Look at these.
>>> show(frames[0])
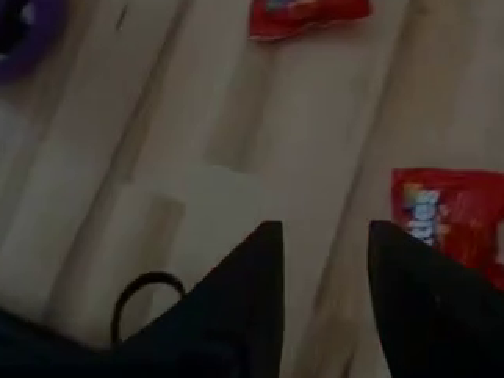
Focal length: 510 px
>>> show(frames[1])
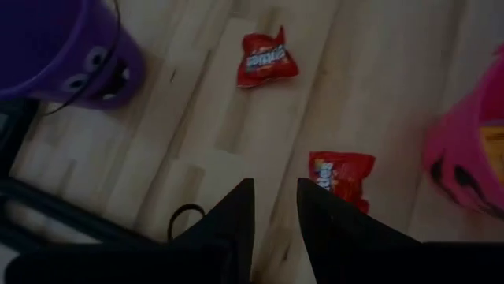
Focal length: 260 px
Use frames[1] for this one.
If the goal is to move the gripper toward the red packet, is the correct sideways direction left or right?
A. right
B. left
A
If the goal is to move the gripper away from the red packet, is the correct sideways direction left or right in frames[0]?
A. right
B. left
B
